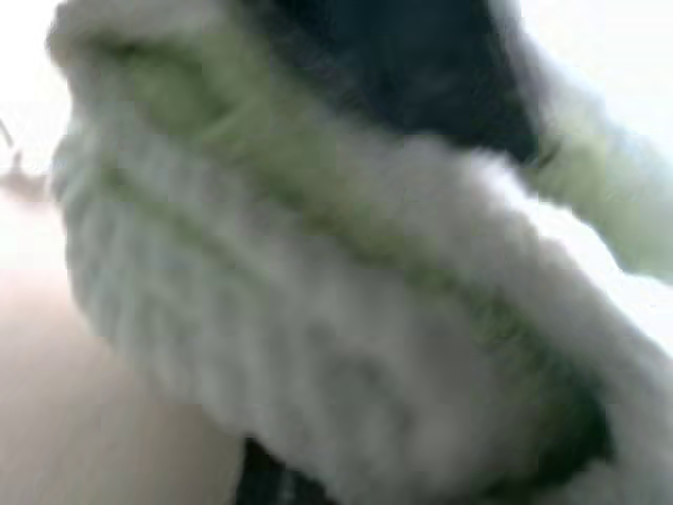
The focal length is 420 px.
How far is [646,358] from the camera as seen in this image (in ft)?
0.238

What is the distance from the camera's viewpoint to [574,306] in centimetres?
7.5

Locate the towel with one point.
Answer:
(314,317)

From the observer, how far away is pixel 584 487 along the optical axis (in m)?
0.075

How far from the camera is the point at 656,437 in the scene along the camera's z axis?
7.4 centimetres

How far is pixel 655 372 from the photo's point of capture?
0.073 m

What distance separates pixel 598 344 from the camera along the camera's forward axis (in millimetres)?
74

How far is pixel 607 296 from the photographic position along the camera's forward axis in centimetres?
7.3
